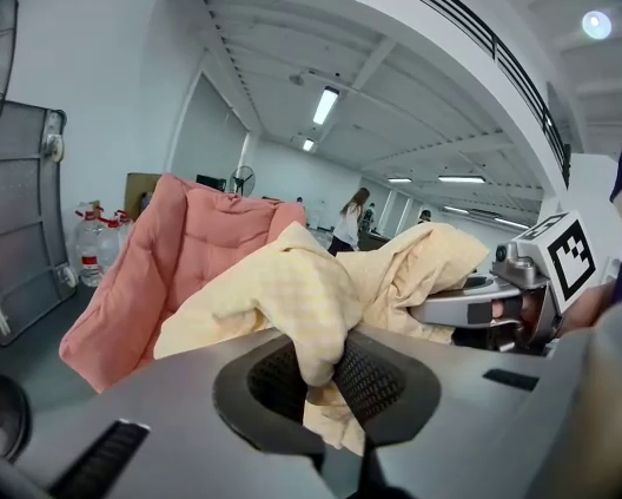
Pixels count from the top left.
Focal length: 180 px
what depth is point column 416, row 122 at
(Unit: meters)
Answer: Approx. 2.172 meters
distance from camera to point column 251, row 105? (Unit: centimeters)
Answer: Approx. 346.7 centimeters
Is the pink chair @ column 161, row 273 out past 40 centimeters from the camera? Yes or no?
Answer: Yes
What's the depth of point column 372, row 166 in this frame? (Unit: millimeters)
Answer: Approx. 5069 millimeters
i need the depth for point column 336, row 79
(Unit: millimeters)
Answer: Approx. 1863 millimeters
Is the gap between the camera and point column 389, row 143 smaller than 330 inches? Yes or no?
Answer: Yes
